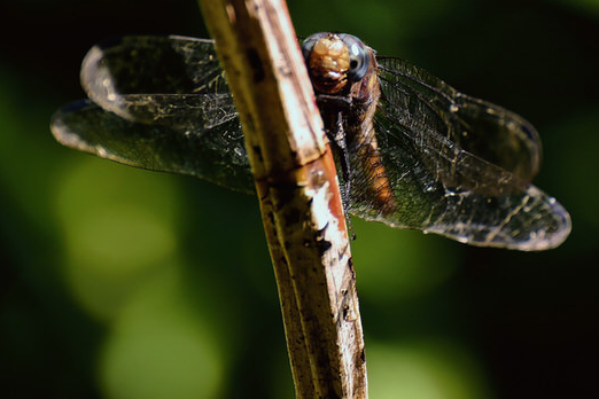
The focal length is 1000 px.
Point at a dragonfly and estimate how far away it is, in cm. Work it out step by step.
Pixel: (364, 124)
Opposite edges: (84, 83), (566, 211)
Size in pixels = √((566 − 84)² + (211 − 83)²) = 499 px
Actual size ≈ 5.9 cm
Distance = focal length × actual size / size in pixels = 1000 × 5.9 / 499 = 11.8 cm
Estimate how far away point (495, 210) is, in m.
0.123
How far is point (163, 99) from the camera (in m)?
0.115
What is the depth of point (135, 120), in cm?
11.5
